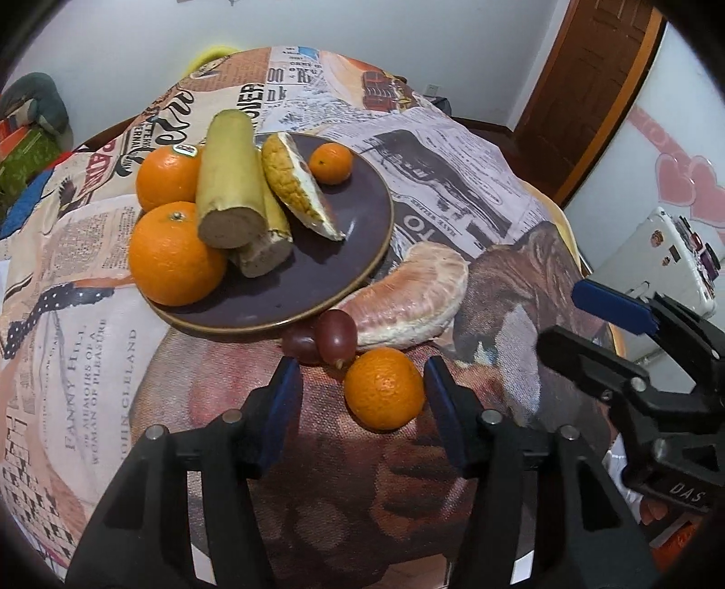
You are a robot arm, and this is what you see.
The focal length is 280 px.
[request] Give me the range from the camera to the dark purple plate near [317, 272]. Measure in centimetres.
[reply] The dark purple plate near [317, 272] sits about 16.7 centimetres away.
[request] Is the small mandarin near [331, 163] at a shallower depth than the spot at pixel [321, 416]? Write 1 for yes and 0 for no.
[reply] 0
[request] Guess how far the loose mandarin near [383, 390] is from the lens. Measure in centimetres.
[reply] I'd say 10.7 centimetres.
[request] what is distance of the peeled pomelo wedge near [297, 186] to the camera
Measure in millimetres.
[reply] Depth: 142 millimetres.
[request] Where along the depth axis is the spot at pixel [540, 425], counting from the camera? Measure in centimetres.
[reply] Its depth is about 12.6 centimetres.
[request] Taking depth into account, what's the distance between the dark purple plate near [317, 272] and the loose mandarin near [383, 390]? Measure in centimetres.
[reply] I'd say 8.7 centimetres.
